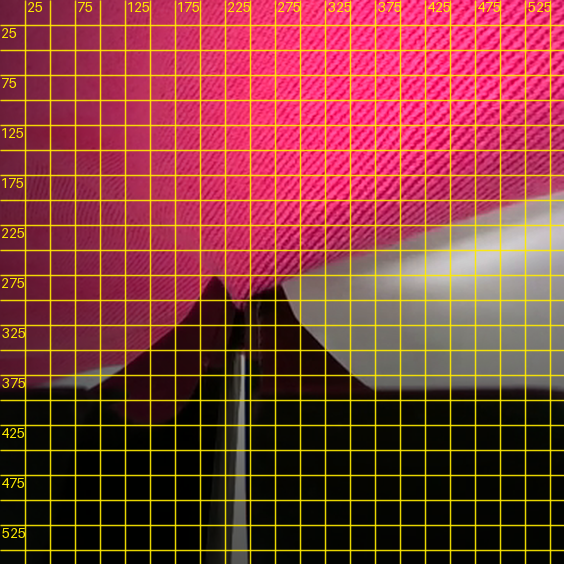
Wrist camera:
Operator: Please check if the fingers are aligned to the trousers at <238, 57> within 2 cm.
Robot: no
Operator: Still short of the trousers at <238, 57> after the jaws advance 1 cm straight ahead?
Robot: yes
